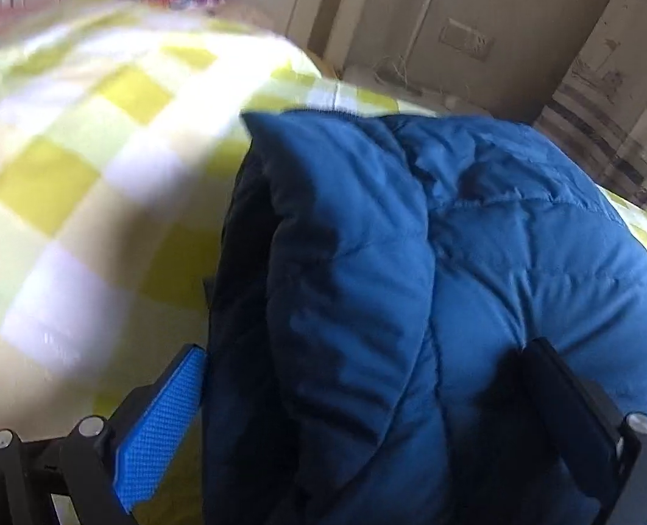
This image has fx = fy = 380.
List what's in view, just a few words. Blue puffy jacket, checked bedspread, gripper fingers, wall outlet, curtain
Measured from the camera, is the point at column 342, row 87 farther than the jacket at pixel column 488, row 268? Yep
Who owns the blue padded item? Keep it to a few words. Can't tell from the photo.
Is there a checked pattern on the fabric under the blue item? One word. Yes
